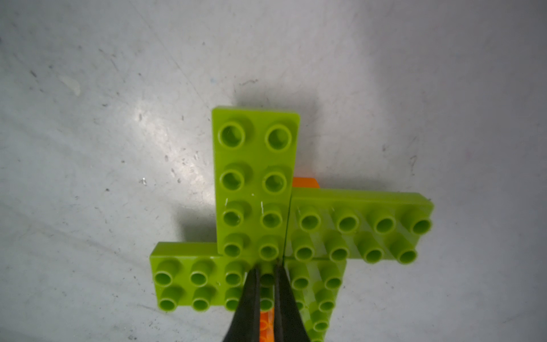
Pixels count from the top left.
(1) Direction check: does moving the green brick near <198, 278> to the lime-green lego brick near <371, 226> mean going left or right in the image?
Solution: right
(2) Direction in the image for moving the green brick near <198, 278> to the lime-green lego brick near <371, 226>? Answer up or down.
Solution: up
